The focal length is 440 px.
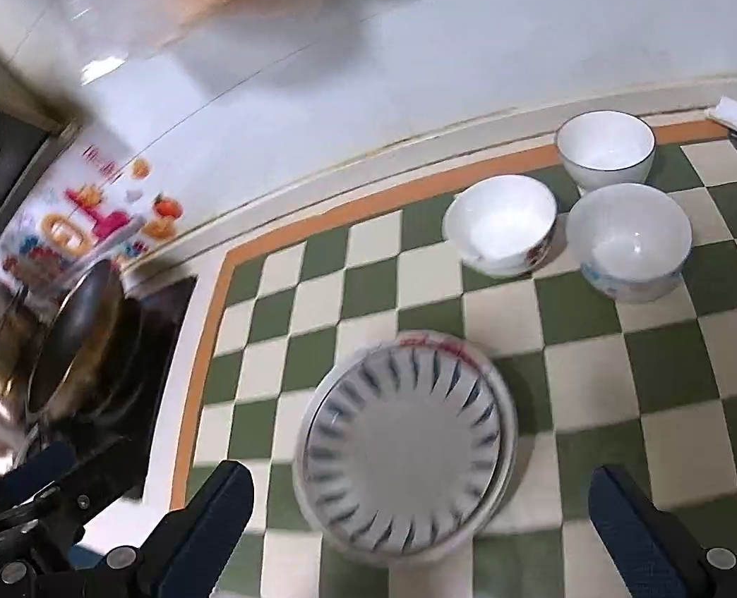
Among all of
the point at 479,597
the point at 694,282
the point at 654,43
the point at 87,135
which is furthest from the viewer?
the point at 87,135

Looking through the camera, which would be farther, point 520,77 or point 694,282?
point 520,77

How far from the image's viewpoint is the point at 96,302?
692 millimetres

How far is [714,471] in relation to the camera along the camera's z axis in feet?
0.77

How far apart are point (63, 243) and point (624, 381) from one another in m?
1.01

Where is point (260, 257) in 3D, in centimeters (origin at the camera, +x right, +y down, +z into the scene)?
(-16.7, -6.6, 66.1)

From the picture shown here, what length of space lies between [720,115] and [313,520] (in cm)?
64.3

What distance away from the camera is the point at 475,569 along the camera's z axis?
0.29 m

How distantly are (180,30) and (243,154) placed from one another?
0.28m

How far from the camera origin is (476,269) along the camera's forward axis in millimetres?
409

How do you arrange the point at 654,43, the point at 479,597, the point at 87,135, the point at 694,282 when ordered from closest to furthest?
the point at 479,597 → the point at 694,282 → the point at 654,43 → the point at 87,135

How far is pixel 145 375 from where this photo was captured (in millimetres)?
650

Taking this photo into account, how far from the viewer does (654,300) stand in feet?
1.09

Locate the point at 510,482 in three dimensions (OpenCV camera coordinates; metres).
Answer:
(0.112, 0.147, 0.318)

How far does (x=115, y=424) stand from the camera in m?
0.64

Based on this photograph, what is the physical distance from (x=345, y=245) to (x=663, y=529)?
53.0 centimetres

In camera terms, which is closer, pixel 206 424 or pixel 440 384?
pixel 440 384

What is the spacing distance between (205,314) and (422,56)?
1.577ft

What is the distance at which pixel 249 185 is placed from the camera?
0.66 m

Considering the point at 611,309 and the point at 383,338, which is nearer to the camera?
the point at 611,309

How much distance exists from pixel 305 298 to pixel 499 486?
34.9 cm

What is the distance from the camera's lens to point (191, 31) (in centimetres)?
33.6

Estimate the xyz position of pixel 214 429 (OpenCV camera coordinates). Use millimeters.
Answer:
(-198, 159, 515)
